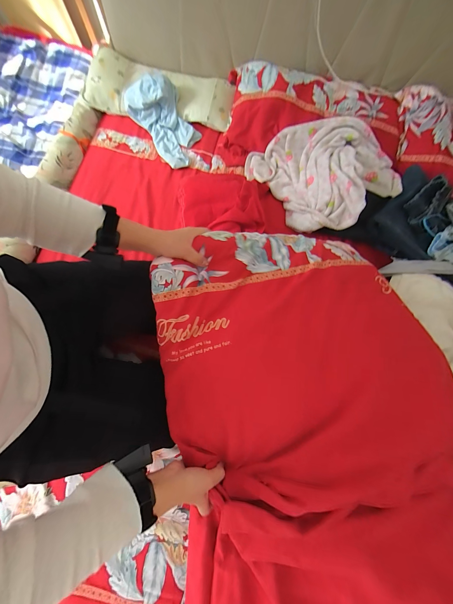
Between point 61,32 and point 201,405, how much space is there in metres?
1.600

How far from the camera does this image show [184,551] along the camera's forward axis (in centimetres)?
50.7

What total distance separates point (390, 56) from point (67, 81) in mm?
1230

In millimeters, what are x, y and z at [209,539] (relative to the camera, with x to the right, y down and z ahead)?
(-32, 444, 412)

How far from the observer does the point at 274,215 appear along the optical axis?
774 millimetres

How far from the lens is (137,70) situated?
31.59 inches

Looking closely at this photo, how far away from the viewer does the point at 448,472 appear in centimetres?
39.3

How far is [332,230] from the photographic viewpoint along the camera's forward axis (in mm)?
691

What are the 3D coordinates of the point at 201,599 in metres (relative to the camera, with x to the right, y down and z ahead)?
(-0.045, 0.529, 0.391)

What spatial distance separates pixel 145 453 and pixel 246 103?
0.996 m

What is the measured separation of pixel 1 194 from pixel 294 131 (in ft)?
2.725

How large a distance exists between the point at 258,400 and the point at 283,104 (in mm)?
892

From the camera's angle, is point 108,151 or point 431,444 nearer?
point 431,444

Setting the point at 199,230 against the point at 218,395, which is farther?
the point at 199,230

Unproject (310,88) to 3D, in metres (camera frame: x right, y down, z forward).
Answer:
(0.277, -0.702, 0.725)

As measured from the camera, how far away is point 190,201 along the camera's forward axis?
688mm

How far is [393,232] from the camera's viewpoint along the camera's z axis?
63.0 cm

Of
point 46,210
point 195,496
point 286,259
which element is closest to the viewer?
point 46,210

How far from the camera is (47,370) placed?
1.198 feet

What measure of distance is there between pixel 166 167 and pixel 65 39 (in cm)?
84.3

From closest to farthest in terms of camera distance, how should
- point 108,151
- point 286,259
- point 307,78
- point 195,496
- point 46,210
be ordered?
1. point 46,210
2. point 195,496
3. point 286,259
4. point 307,78
5. point 108,151

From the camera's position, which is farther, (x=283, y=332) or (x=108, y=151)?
(x=108, y=151)

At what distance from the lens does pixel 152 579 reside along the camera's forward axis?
0.482 meters
